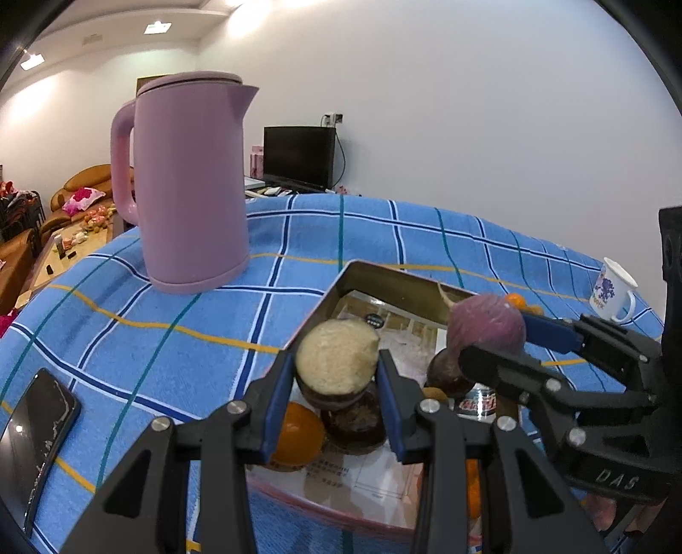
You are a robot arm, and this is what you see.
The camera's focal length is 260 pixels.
As far as I can tell, the purple turnip @ (486,326) is 108 mm from the camera.
The picture puts the pink kettle @ (187,183) at a depth of 200 mm.
Depth-wise, the surface at (289,263) exceeds the metal tin @ (385,272) by 78 mm.
Weighing the blue checked tablecloth @ (170,307) against the surface at (330,356) for camera distance, the nearer is the surface at (330,356).
From the viewpoint of this photo, the surface at (429,179) is 1345 mm away.
Between the surface at (144,157) and the surface at (381,212), the one lying at greater depth is the surface at (381,212).
The surface at (255,97) has a depth from the camera of 1958 mm.
The surface at (318,217) is at a depth of 358 mm.
